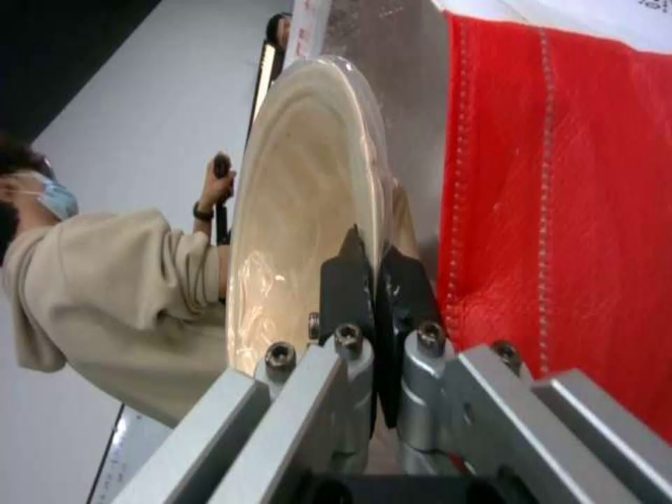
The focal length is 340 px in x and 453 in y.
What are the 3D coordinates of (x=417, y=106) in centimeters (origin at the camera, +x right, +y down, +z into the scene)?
(7.7, -10.6, 32.3)

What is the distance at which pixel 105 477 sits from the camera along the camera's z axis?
1.965 meters

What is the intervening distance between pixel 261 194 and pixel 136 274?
1.981 feet

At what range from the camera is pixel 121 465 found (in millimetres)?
2015

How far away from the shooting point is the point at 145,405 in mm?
774

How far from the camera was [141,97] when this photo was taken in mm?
3614

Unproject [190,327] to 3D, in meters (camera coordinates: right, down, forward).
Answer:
(-0.331, 0.124, 0.763)

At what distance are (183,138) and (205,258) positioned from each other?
3.203 m

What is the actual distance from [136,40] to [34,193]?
3.854m

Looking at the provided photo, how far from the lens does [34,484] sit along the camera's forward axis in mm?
2010

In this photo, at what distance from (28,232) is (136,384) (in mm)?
399

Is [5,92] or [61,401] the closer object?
[61,401]

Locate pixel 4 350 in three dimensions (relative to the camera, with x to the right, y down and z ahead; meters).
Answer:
(-2.235, 0.486, 2.249)

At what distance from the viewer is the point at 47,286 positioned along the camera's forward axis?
0.724 m

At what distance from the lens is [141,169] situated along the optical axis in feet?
10.602

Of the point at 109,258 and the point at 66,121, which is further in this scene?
the point at 66,121

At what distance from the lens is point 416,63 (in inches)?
12.29

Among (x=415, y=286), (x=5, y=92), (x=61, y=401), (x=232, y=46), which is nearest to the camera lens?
(x=415, y=286)

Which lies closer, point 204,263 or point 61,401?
point 204,263

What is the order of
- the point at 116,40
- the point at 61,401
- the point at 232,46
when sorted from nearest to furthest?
the point at 61,401 → the point at 116,40 → the point at 232,46

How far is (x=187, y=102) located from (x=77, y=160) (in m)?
1.201

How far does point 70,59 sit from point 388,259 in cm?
442.7

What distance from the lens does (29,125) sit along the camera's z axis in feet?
9.717
